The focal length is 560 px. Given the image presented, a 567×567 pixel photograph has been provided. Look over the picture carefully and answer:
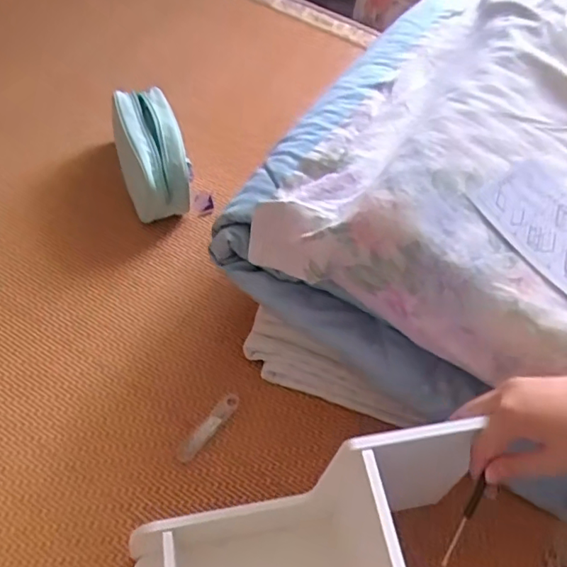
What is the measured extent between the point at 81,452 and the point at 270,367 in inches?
8.33

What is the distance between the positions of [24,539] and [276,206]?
1.275 feet

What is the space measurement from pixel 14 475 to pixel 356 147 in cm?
46.8

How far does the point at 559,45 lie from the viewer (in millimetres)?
608

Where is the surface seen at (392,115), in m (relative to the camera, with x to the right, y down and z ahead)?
(0.115, -0.178, 0.590)

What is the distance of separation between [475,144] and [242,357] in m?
0.337

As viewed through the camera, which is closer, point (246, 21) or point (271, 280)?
point (271, 280)

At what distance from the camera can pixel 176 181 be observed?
2.250 ft

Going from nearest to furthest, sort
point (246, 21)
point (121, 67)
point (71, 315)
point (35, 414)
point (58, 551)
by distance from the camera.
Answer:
point (58, 551) < point (35, 414) < point (71, 315) < point (121, 67) < point (246, 21)

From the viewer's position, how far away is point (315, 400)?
61.4cm

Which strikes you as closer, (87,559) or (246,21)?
(87,559)

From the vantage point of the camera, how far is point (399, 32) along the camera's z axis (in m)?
0.719

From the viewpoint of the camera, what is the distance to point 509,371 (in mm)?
460

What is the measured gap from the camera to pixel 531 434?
0.368m

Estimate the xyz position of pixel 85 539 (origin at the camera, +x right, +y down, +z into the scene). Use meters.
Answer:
(-0.186, 0.241, 0.524)

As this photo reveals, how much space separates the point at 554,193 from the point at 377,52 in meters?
0.322

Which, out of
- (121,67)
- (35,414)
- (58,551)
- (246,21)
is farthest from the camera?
(246,21)

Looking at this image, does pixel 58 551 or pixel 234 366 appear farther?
pixel 234 366

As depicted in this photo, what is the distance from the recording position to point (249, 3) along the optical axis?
3.317ft

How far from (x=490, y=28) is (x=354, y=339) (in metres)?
0.387

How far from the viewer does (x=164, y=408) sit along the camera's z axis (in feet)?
1.968

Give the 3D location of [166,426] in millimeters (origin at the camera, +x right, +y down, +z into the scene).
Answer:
(-123, 151, 590)

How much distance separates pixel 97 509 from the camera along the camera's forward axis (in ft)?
1.766
